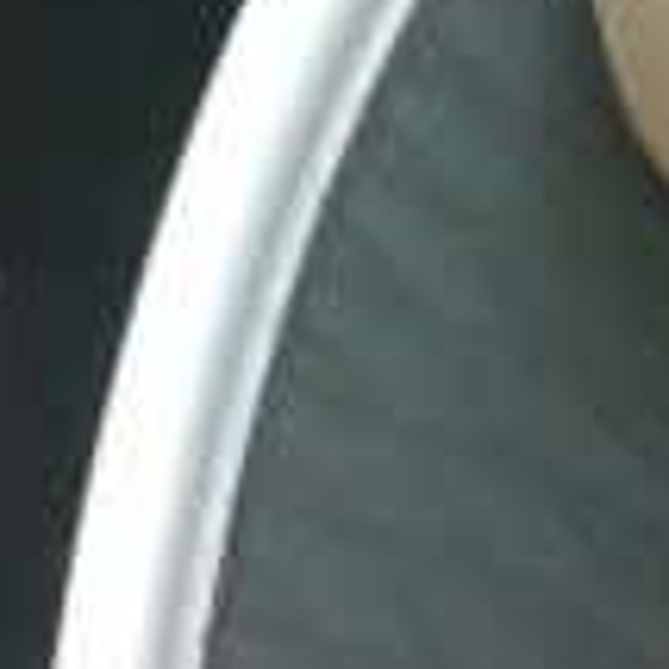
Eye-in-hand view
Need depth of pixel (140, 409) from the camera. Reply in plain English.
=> Its depth is about 18.8 cm.
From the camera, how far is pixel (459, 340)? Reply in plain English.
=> Around 19.4 cm.
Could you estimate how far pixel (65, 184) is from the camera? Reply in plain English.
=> 37.7 cm or so.
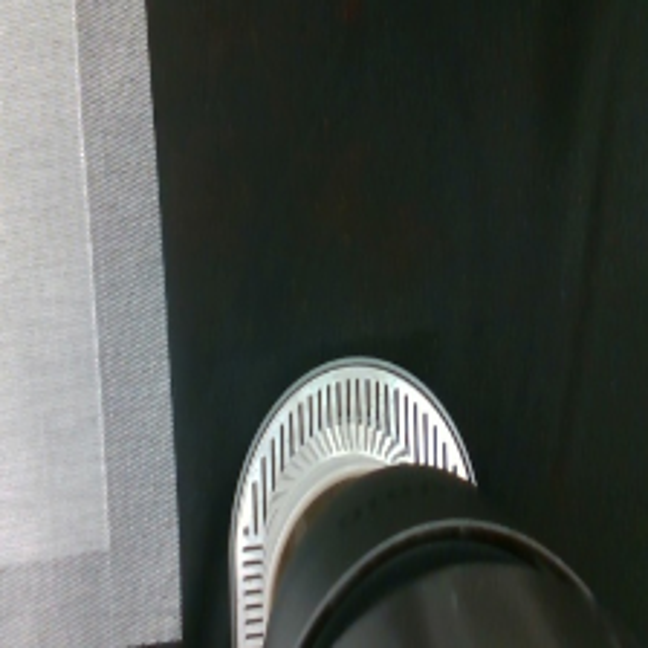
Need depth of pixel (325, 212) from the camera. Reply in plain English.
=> Its depth is about 44.2 cm.
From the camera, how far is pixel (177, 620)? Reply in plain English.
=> Around 43.5 cm.
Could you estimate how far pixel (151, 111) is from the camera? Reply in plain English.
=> 43.5 cm or so.
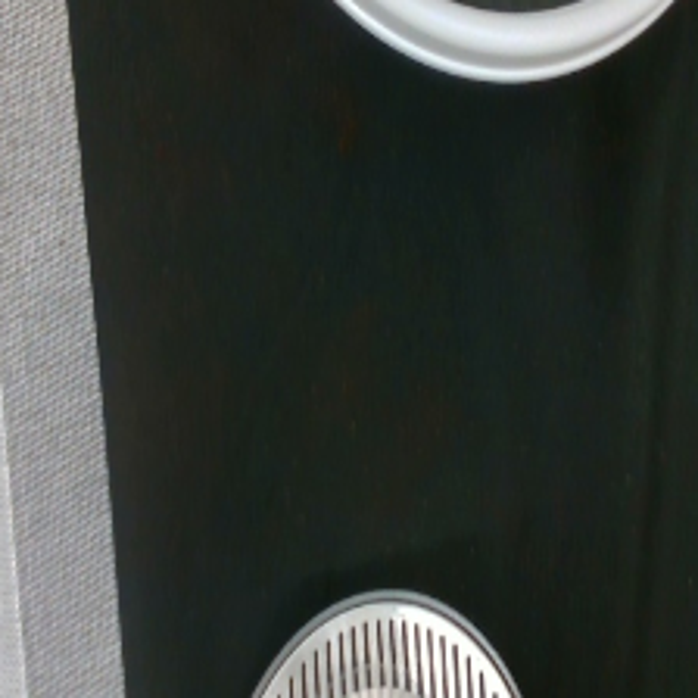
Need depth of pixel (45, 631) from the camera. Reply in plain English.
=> Its depth is about 34.3 cm.
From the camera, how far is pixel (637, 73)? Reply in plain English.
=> Around 39.7 cm.
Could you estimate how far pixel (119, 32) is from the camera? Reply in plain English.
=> 36.0 cm or so.
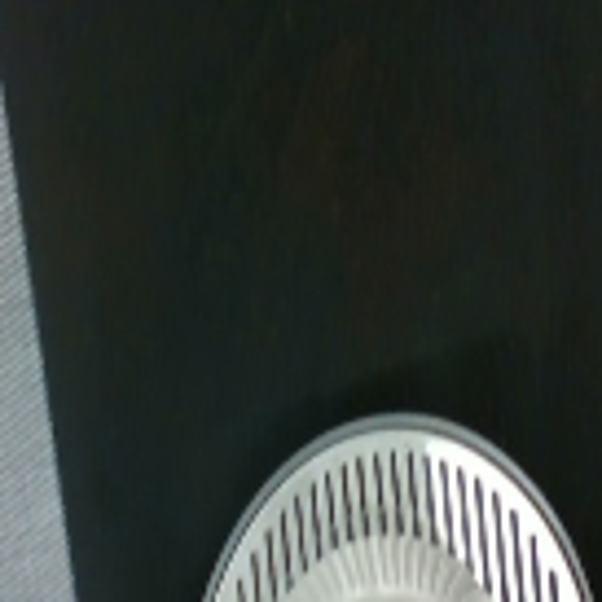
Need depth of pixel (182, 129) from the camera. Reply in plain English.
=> Its depth is about 39.0 cm.
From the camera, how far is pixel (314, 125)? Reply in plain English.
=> Around 39.4 cm.
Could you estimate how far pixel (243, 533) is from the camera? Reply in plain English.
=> 37.4 cm or so.
